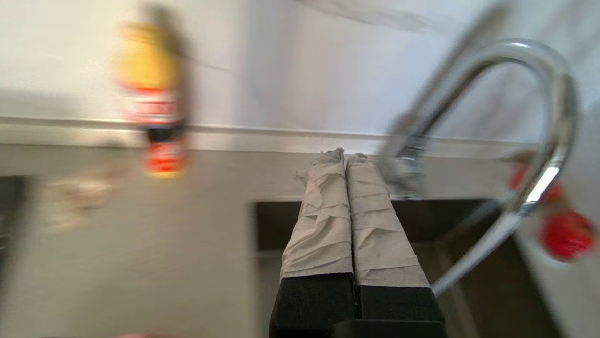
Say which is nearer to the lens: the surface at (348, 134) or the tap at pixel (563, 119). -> tap at pixel (563, 119)
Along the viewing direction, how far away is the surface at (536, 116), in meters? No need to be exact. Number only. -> 0.60
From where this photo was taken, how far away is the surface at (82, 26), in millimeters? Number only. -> 344
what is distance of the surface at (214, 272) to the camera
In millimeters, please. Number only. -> 437
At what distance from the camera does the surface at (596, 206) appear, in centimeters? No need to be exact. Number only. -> 57
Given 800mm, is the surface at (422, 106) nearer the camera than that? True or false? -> true
